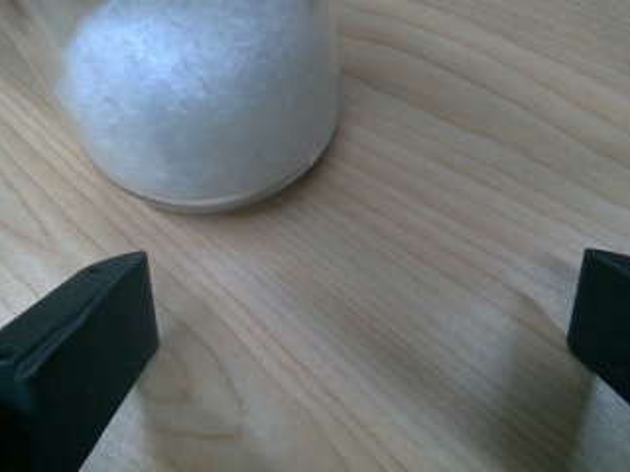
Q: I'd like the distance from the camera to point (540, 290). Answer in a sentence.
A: From the viewpoint of this photo, point (540, 290) is 10.2cm away.
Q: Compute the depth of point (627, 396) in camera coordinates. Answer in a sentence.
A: Relative to the camera, point (627, 396) sits at a depth of 7.2cm.
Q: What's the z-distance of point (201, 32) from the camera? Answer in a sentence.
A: The z-distance from the camera to point (201, 32) is 7.7cm.
